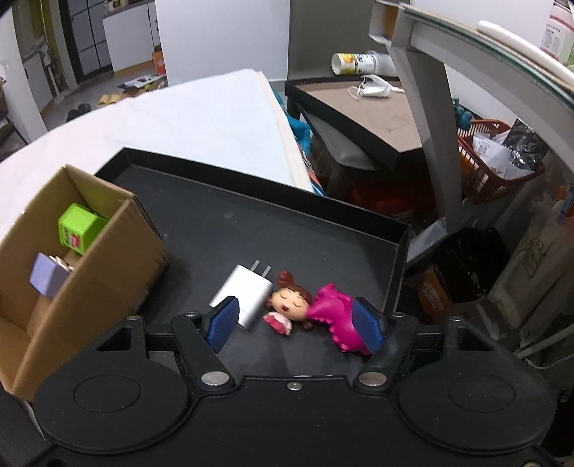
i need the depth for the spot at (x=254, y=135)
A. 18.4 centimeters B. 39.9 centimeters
B
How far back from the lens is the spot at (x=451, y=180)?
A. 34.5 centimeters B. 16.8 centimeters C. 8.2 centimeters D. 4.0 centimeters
A
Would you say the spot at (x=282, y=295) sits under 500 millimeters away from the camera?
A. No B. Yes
B
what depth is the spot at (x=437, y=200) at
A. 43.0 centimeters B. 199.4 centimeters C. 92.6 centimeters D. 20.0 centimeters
A
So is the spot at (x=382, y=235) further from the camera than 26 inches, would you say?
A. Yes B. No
B
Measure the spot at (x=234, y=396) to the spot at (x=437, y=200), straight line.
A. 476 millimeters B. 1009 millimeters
A
